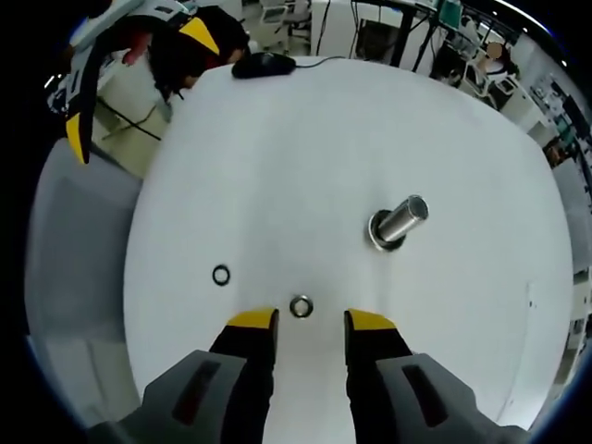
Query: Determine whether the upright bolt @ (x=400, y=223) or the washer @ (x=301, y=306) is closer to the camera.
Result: the upright bolt
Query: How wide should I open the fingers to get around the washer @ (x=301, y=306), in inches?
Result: 0.7 in
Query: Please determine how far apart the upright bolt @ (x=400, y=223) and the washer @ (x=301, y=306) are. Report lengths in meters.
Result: 0.096 m
